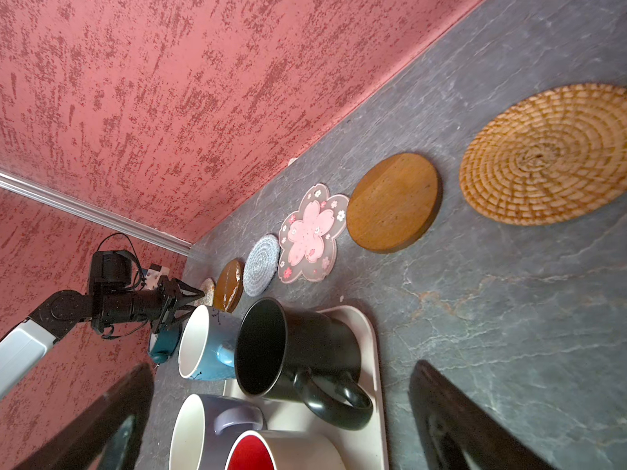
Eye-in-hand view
The gripper, to aim squarely at the wicker disc near (x=557, y=155), must move in the image up.
To center on the wicker disc near (x=557, y=155), the arm must translate right.
From where the picture was taken, the wicker disc near (x=557, y=155) is about 19.2 cm away.
The gripper's remaining advance to be level with the black cup near (x=297, y=349) is 8.9 cm.
In this image, the black cup near (x=297, y=349) sits on the gripper's right.
